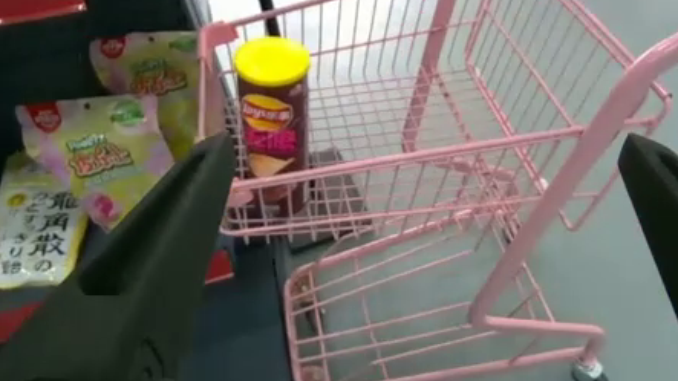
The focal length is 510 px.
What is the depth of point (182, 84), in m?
0.73
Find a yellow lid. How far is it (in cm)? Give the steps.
Location: (271, 57)
Endpoints: (234, 61), (308, 61)
Apparent span = 308 - 234 = 74 px
Actual span ~ 6.6 cm
Distance from the camera = focal length * actual span / apparent span = 510 * 6.6 / 74 = 45.5 cm
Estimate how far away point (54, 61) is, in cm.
73.7
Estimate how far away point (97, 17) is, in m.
0.71
